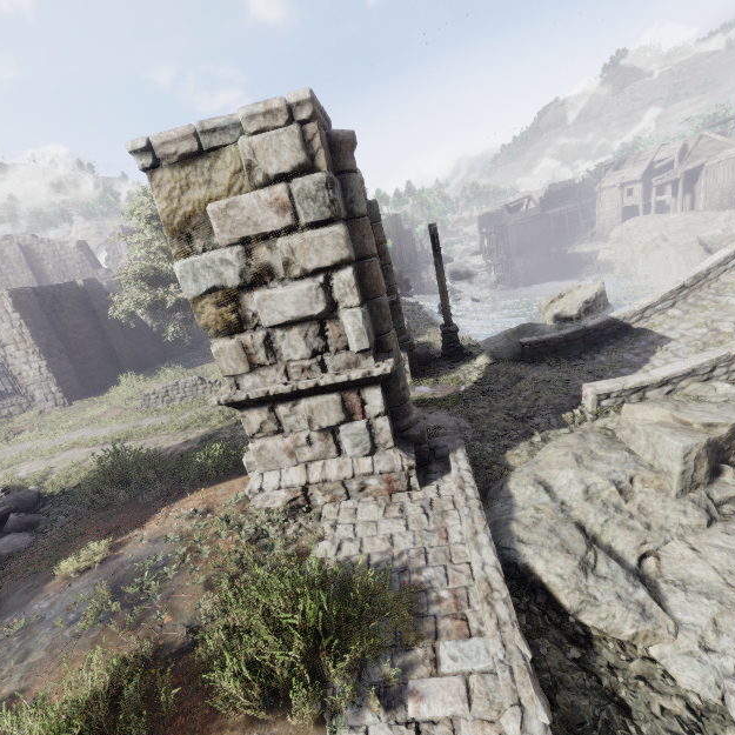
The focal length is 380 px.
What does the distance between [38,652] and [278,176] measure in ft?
22.4

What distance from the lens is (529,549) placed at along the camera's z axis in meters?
5.10

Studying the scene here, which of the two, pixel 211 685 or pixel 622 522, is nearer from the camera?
pixel 211 685

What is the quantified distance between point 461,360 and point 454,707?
1097 cm

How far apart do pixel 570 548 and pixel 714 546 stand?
1.98m

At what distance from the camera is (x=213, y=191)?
5203 millimetres

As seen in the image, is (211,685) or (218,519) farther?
(218,519)

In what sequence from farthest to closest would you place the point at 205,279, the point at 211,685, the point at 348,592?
the point at 205,279 → the point at 348,592 → the point at 211,685

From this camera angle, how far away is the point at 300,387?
5.93 meters

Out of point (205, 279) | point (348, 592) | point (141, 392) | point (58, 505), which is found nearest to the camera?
point (348, 592)

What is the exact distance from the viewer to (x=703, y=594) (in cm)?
452

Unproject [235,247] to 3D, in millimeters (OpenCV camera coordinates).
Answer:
(-1893, -1725, 5418)

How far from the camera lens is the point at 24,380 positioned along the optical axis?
18411mm

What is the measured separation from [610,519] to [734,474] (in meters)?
2.54

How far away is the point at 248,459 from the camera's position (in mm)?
7318

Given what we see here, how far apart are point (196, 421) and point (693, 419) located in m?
11.9

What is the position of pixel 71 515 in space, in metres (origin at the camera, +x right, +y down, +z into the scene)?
(-6.43, 3.21, 8.22)

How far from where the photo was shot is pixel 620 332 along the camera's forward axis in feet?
37.0

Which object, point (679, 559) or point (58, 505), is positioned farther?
point (58, 505)

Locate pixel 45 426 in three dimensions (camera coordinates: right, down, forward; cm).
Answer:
(-1363, 248, 1602)

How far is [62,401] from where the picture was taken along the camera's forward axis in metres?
18.5

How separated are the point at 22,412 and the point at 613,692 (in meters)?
24.9

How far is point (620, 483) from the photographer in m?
6.09
